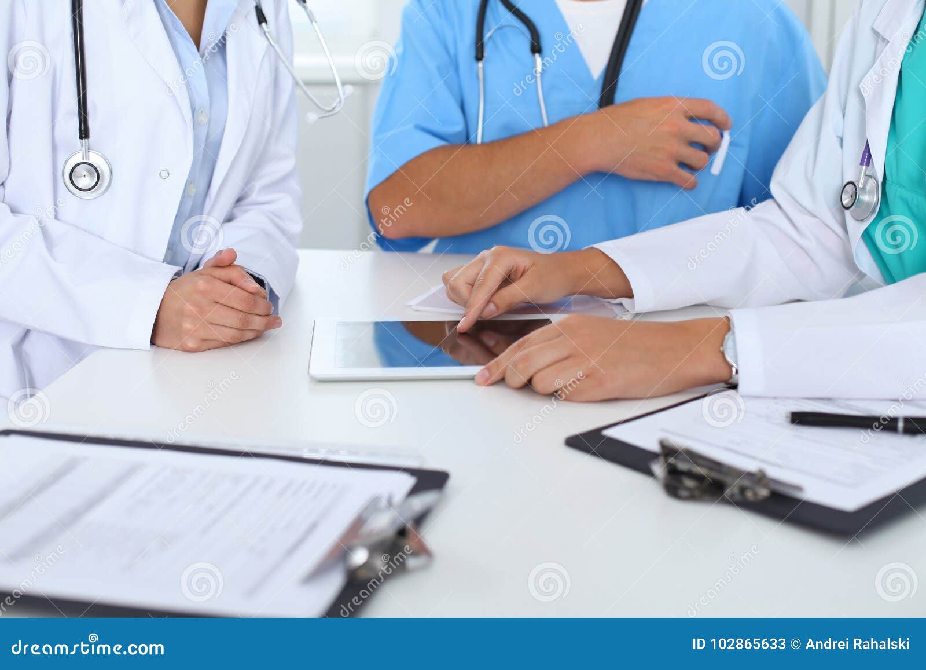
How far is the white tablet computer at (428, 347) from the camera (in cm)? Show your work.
Edges: (315, 321), (549, 321)
True span ≈ 28.2 cm
Span in pixels = 549 − 315 = 234 px
Focal length ≈ 790 px
Depth = focal length × true span / span in pixels = 790 × 28.2 / 234 = 95.2 cm
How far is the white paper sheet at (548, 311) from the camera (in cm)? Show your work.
Edges: (415, 298), (629, 314)
True span ≈ 31.1 cm
Span in pixels = √((629 − 415)² + (314 − 298)²) = 215 px
Depth = focal length × true span / span in pixels = 790 × 31.1 / 215 = 114.3 cm
